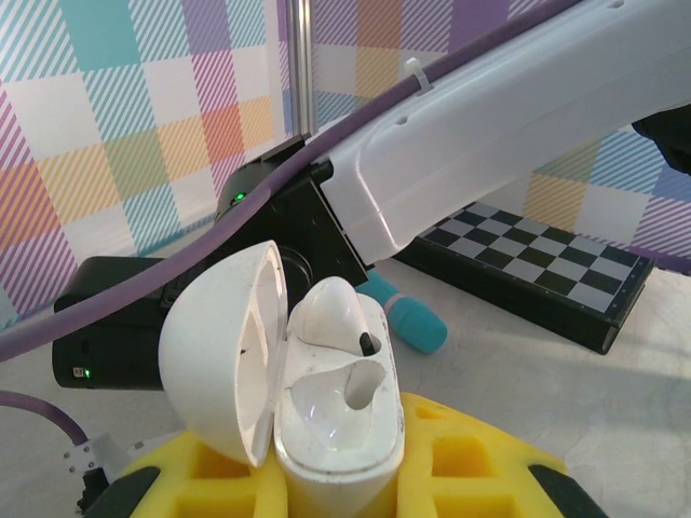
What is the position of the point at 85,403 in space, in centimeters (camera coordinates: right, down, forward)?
(-24.7, 13.9, 40.8)

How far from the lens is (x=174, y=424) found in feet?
1.272

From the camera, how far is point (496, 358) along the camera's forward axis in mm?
458

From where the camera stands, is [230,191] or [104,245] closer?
[230,191]

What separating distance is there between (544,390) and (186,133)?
617mm

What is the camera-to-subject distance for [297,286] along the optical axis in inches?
6.96

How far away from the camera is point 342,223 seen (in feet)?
0.587

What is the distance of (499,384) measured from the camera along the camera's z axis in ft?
1.403

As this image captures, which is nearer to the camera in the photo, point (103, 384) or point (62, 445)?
point (103, 384)

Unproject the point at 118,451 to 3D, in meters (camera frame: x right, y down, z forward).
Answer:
(-0.132, 0.114, 0.250)

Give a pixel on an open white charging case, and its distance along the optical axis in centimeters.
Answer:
[337,426], 6.5 centimeters

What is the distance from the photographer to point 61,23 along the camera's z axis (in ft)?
1.605

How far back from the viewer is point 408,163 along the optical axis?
173mm

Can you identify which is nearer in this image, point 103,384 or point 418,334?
point 103,384

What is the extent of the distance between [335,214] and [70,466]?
0.211m

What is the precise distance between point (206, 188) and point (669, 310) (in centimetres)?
71.0

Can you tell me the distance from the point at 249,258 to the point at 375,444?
0.039m

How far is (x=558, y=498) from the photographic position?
0.054 metres
